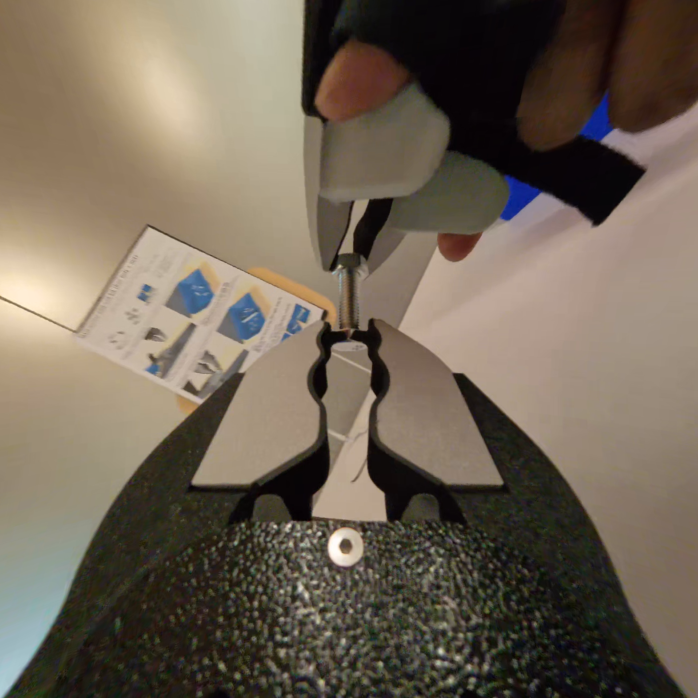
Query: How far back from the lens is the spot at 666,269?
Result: 6.6 inches.
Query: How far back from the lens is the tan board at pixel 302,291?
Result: 23.5 inches.
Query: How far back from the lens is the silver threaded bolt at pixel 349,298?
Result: 5.0 inches.
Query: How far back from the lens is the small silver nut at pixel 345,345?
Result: 5.0 inches.
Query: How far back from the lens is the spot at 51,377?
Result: 22.6 inches.
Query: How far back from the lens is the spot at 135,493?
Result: 2.4 inches.
